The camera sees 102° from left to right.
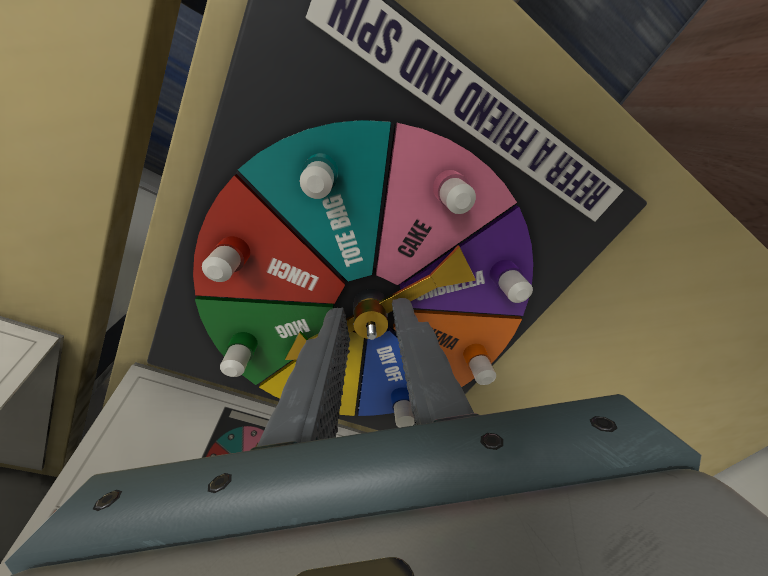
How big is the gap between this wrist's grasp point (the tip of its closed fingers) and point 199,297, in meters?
0.115

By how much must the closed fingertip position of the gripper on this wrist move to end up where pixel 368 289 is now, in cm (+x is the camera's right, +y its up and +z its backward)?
(-0.2, 2.0, -1.0)

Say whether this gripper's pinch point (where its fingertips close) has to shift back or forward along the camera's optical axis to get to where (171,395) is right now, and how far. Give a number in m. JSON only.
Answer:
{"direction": "forward", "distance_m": 0.048}

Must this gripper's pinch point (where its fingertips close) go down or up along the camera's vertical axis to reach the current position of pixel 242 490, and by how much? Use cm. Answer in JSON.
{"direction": "down", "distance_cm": 2.0}

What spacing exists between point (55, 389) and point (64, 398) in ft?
0.039

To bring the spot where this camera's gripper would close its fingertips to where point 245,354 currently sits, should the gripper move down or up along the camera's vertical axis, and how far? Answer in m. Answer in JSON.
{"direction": "down", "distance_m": 0.023}

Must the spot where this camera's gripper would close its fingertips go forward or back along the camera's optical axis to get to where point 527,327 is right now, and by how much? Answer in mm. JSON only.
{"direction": "forward", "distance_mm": 39}

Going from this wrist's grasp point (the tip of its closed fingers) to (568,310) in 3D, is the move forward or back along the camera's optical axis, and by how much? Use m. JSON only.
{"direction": "forward", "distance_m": 0.057}

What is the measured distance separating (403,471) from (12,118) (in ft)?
0.858

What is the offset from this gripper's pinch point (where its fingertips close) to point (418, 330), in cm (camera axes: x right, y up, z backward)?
(2.5, 0.1, 5.7)

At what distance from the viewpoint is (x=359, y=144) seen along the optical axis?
0.166 meters

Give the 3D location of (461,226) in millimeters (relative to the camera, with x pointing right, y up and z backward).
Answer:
(48, 38, -194)

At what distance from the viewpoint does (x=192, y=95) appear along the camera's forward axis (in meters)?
0.168

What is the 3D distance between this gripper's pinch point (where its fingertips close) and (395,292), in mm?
28

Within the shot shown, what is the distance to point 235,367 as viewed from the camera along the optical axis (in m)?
0.199

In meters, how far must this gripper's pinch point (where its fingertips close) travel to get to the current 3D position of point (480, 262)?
0.082

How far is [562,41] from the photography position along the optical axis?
828mm

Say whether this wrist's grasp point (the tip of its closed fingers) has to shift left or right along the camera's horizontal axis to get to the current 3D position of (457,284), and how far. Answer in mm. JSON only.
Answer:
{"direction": "right", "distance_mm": 59}

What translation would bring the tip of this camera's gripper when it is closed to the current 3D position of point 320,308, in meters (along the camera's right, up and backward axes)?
(-0.035, 0.007, -0.009)

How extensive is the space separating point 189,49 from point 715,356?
114.5 cm
